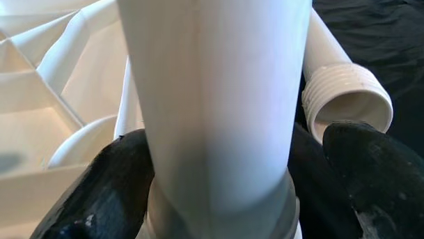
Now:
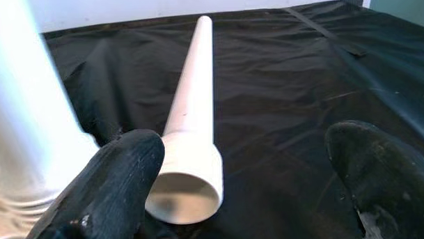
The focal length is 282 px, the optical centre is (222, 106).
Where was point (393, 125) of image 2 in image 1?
out of view
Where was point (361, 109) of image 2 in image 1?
out of view
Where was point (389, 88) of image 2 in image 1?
out of view
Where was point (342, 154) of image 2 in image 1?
on the gripper
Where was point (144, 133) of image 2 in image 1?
on the gripper
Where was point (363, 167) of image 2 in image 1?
on the gripper
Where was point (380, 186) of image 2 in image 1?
on the gripper
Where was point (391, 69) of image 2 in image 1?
out of view
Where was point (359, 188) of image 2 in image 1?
on the gripper
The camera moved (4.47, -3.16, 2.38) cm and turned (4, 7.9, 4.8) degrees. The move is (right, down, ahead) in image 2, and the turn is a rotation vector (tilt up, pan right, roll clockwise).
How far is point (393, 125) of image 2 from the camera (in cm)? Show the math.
In image 1: out of view, so can't triangulate
Estimated depth: about 22.0 cm
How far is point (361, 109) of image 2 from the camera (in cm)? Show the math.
In image 1: out of view, so can't triangulate
Estimated depth: about 24.1 cm
